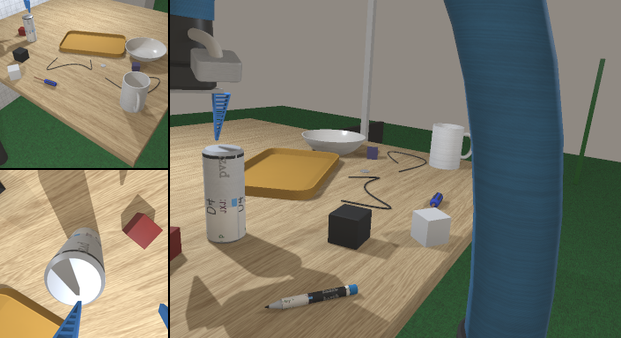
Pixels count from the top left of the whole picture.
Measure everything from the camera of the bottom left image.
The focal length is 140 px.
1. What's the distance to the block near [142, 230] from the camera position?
Approximately 190 mm.
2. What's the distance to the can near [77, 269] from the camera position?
Approximately 111 mm.
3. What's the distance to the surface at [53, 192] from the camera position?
Approximately 219 mm.
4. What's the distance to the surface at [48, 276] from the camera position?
Approximately 115 mm.
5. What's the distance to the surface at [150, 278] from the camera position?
Approximately 254 mm.
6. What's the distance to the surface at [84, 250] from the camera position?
Approximately 118 mm.
